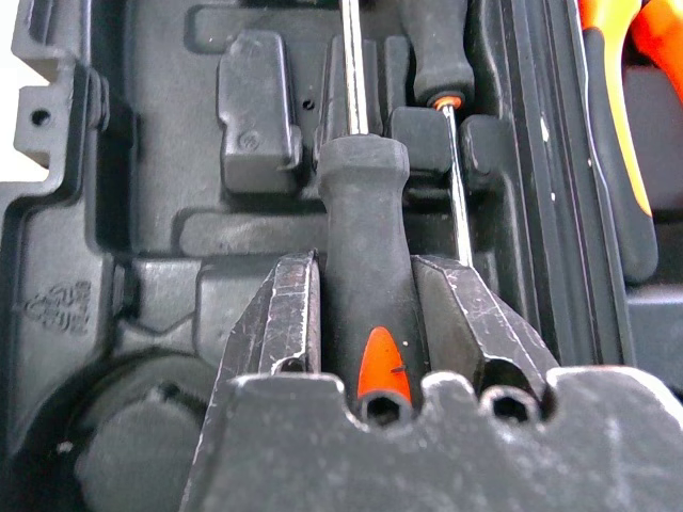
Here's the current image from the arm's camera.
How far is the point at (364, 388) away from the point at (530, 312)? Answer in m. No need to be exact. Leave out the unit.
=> 0.06
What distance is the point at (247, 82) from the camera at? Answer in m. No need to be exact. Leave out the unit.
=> 0.12
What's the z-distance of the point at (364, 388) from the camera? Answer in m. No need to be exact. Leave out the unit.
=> 0.08
